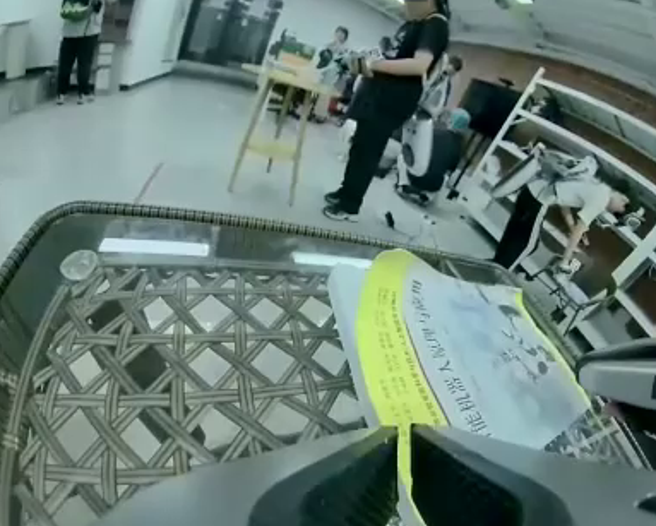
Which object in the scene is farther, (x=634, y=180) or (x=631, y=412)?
(x=634, y=180)

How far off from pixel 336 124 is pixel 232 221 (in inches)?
192.17

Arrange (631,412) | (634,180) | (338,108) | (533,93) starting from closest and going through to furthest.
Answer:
(631,412) → (634,180) → (533,93) → (338,108)

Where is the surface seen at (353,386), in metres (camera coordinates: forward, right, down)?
(0.180, 0.016, 0.092)

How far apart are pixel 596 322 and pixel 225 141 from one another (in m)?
3.918

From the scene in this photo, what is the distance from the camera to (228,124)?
2.846 metres

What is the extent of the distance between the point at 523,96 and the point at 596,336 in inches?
104.77

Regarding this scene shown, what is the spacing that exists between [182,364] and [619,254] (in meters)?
2.939

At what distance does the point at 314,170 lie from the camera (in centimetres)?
242.8

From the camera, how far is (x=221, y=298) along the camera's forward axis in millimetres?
210

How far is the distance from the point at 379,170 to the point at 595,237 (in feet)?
7.970

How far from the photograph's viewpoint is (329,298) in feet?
0.793

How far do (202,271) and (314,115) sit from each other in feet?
15.625

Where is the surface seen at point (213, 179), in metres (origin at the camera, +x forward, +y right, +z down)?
(1.760, -0.785, -0.565)

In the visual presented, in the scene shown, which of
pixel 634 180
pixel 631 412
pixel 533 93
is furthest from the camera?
pixel 533 93

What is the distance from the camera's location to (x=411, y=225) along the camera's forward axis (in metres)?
2.190

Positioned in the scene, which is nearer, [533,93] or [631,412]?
[631,412]

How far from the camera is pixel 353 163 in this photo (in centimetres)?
165.7

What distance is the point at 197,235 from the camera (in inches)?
9.87

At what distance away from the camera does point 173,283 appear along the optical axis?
207 mm

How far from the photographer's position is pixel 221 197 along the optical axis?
160.7cm

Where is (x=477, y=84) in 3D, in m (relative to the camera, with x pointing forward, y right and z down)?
(2.889, 1.887, -2.600)
